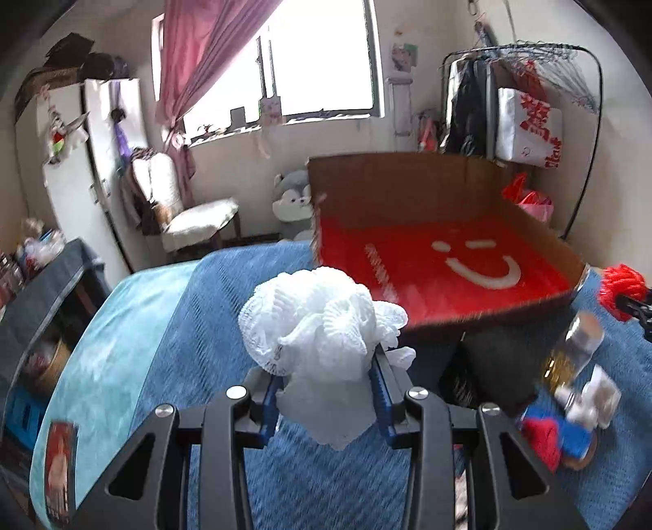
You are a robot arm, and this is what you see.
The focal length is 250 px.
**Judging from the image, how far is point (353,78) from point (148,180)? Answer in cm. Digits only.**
163.1

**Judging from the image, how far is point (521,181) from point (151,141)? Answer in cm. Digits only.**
244.9

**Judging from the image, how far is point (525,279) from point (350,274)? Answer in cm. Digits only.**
27.9

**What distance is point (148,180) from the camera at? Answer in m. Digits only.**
1.243

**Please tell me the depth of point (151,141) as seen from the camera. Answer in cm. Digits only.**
141.9

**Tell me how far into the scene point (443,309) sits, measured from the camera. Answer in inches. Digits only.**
10.7

